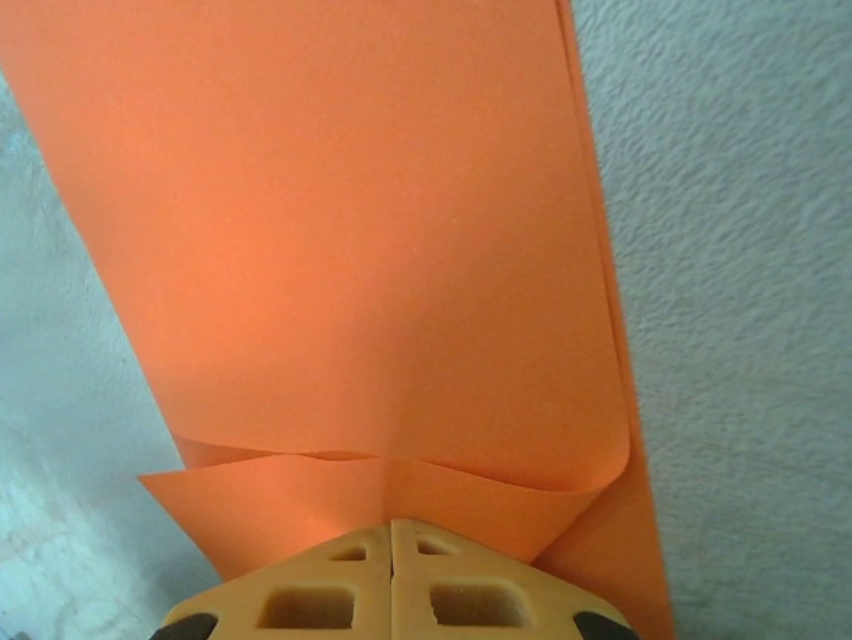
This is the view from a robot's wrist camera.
How far must I translate sideways so my jaws align with the paper at (x=354, y=260)? Report lengths in centimeters.
Answer:
0.6 cm left
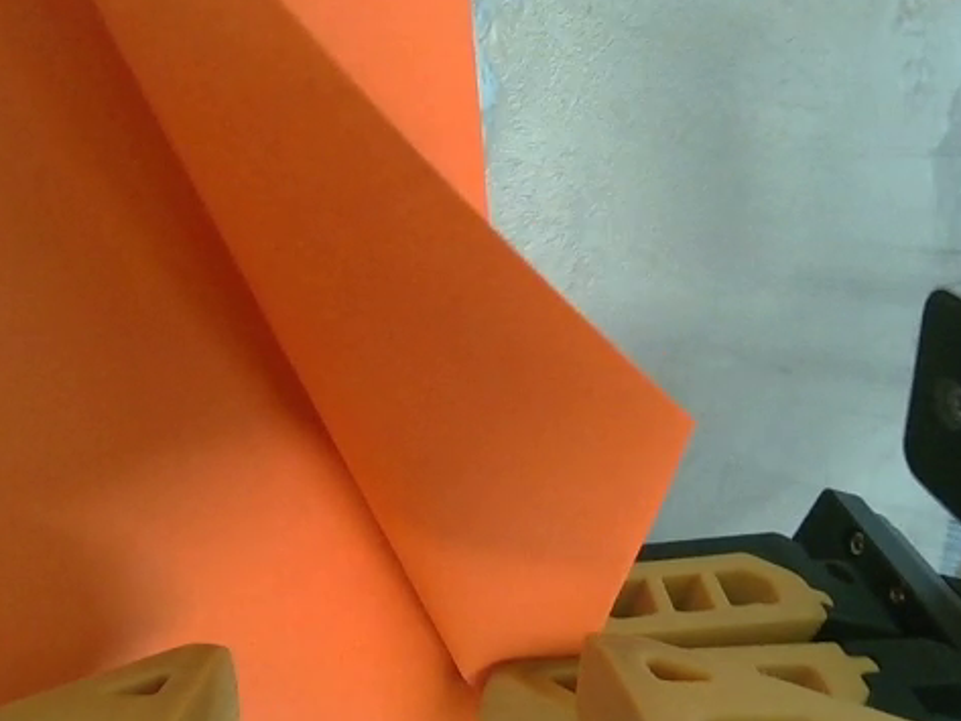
How far must I translate sideways so my jaws align with the paper at (x=159, y=307)? Report lengths in centimeters.
Answer:
3.0 cm left
